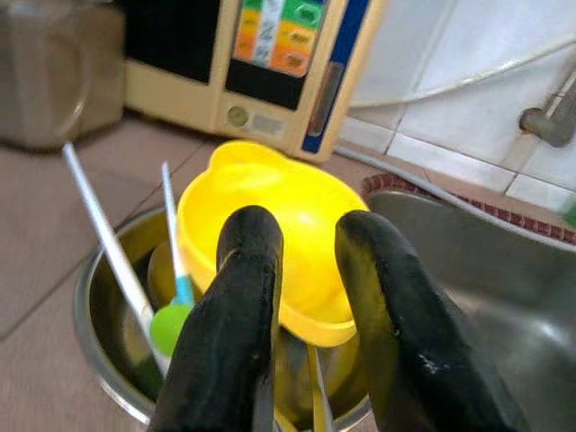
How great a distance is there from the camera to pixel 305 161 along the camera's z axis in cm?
36.8

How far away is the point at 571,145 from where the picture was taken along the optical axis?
49.3 cm

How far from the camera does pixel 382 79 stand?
46.6 centimetres

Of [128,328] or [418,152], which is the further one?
[418,152]

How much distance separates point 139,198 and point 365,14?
0.234 m

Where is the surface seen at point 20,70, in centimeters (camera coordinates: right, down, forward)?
(-17.7, -9.6, 23.1)

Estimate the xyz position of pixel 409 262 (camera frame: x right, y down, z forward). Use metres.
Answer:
(0.024, 0.009, 0.072)

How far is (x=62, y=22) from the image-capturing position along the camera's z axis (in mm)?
231

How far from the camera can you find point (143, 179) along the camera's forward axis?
285 mm

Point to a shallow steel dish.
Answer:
[97, 317]

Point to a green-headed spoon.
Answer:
[168,327]

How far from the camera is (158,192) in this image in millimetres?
279

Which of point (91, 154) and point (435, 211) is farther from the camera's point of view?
point (435, 211)

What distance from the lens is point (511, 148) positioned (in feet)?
1.641

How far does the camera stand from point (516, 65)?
1.428 ft

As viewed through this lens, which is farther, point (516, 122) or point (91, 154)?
point (516, 122)

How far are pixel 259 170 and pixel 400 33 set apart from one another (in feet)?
1.069

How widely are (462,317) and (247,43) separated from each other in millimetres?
302

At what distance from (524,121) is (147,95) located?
468 millimetres
